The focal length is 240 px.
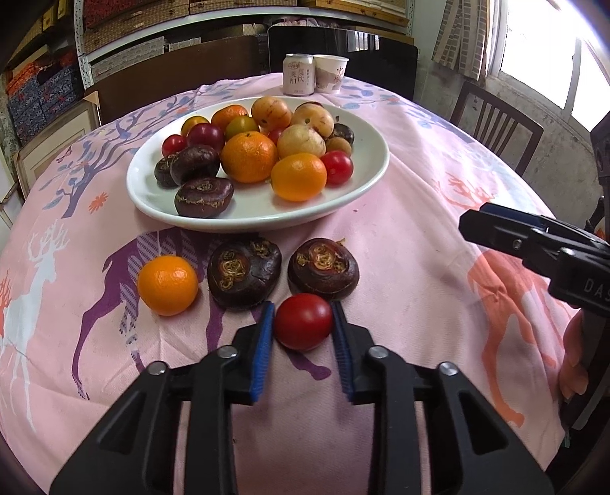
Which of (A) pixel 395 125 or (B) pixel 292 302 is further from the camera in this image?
(A) pixel 395 125

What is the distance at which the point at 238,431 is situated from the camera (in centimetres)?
8.8

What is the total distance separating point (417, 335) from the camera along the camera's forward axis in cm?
12.1

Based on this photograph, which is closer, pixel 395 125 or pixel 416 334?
pixel 416 334

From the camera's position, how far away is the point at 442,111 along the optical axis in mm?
1145

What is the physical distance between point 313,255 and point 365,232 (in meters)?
0.060

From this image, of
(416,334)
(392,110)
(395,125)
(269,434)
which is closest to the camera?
(269,434)

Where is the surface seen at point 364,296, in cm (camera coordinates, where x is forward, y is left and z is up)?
(14.0, -3.9, -2.8)

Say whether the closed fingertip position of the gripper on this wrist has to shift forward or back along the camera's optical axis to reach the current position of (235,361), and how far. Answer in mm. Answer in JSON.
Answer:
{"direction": "back", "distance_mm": 57}

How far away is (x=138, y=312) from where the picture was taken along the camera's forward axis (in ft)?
0.408

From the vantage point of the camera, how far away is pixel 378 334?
0.124m

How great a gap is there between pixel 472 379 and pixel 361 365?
0.311 ft

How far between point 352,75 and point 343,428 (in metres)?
1.418

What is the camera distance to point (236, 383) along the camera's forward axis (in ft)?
0.215

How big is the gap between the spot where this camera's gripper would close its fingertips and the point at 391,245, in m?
0.085

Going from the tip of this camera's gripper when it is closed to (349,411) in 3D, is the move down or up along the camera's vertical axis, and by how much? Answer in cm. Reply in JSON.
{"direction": "down", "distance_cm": 4.6}

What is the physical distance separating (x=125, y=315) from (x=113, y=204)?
0.454 ft

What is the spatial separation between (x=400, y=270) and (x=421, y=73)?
1.718 m

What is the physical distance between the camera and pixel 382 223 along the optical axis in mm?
180

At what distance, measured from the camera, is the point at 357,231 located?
173mm

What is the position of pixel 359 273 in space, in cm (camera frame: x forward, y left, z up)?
(15.1, -3.8, -1.5)

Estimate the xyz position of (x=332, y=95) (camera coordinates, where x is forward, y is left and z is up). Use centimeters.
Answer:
(39.0, -6.1, 30.8)

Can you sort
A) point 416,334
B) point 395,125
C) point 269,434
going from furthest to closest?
point 395,125 → point 416,334 → point 269,434

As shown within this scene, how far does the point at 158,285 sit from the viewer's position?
0.108 meters

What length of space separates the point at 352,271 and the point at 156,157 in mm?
229

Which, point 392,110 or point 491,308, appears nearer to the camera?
point 491,308

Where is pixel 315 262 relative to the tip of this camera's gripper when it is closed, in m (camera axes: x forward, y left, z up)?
(0.000, -0.008, 0.028)
